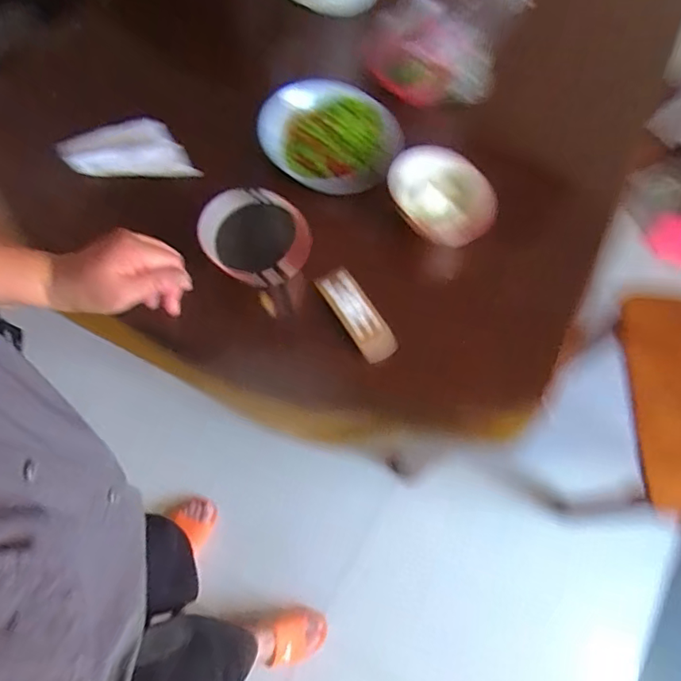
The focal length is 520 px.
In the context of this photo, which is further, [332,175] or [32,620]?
[332,175]

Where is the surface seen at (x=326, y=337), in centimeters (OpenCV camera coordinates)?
(-2.0, -0.4, 73.9)

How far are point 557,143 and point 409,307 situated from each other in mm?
1090

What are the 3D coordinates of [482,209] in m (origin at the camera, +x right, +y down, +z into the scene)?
(0.188, -0.173, 0.688)

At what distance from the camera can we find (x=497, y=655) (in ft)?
3.94

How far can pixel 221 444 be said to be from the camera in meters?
1.38

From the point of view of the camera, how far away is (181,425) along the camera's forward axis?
136.3cm

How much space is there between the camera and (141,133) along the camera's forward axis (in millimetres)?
721

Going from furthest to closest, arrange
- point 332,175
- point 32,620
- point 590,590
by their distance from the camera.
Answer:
point 590,590, point 332,175, point 32,620

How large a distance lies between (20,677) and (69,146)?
67.5cm

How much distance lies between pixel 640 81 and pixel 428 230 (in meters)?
0.88

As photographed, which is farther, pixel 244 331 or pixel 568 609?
pixel 568 609

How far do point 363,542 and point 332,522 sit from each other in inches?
3.70

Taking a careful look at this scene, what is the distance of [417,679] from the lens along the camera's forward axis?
3.905ft

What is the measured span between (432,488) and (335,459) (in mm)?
262

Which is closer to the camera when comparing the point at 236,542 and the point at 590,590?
the point at 590,590

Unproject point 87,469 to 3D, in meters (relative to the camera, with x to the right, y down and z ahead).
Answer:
(-0.169, 0.086, 0.349)

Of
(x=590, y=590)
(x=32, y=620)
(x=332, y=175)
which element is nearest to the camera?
(x=32, y=620)

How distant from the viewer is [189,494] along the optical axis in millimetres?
1253

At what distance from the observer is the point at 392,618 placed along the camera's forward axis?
125.7cm

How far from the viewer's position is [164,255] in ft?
1.50

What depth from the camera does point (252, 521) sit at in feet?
4.36

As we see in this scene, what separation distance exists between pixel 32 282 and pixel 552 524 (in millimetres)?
1216
